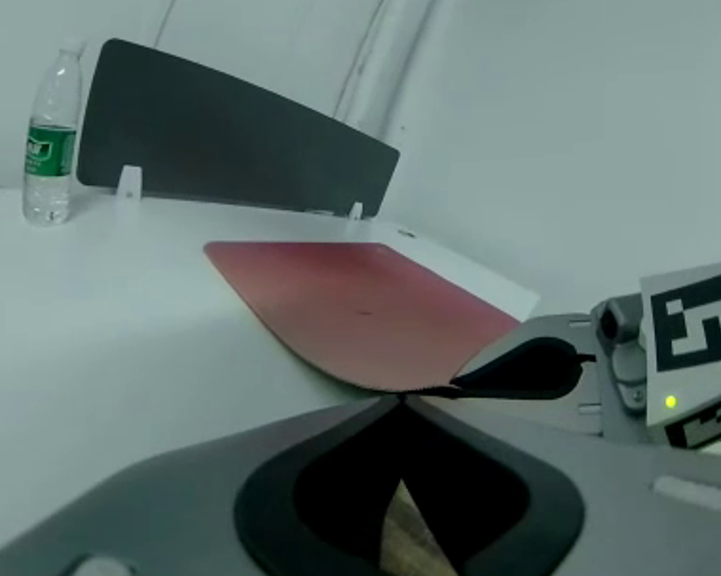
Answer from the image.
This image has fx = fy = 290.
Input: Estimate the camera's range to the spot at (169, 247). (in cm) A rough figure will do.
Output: Roughly 35 cm from the viewpoint.
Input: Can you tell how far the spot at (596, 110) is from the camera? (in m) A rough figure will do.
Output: Estimated at 0.63 m.
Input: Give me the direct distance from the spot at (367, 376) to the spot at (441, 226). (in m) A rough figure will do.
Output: I get 0.88 m.
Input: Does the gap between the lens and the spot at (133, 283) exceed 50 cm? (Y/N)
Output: N
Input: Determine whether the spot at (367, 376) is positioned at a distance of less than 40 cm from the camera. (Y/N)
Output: Y
